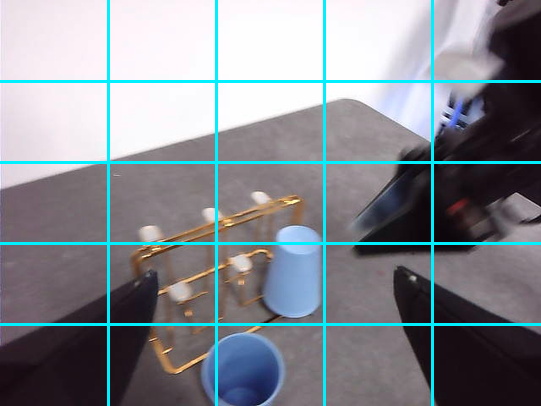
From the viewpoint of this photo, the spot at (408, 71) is 1304 mm away.
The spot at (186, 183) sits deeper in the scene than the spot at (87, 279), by 196 mm.
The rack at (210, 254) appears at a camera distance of 650 mm.
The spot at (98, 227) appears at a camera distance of 673 mm.
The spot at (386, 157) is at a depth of 940 mm.
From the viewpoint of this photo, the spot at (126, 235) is 665 mm away.
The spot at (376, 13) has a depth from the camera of 1046 mm.
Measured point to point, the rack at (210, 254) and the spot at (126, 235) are 152 mm apart.
